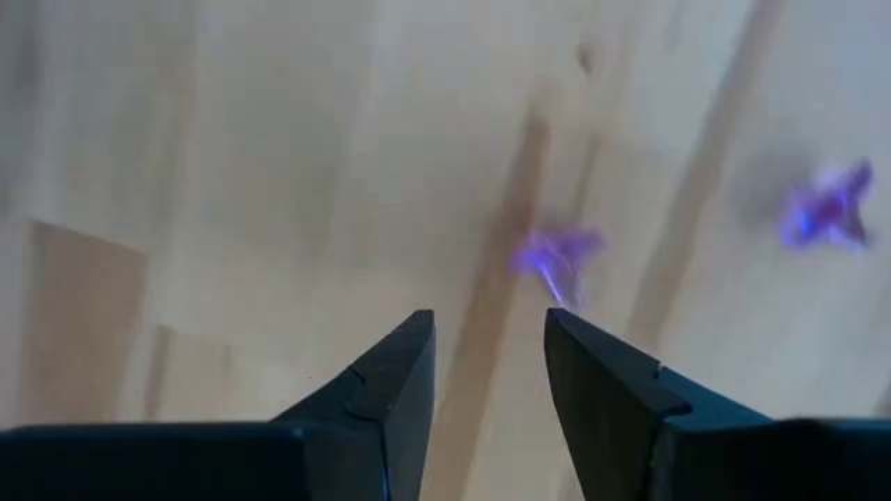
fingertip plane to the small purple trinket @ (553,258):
2.0 centimetres
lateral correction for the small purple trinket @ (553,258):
right
